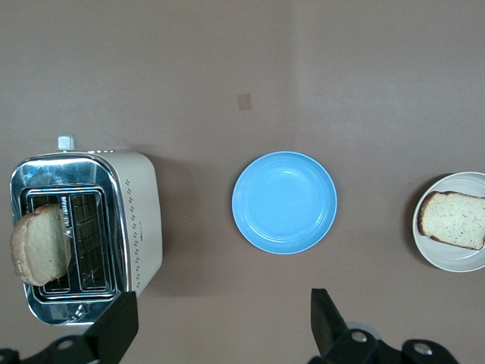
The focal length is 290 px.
vector from the fingertips to the toaster, camera axes (x forward, y left, z up), in centimeters? Answer: (23.0, 17.9, 5.6)
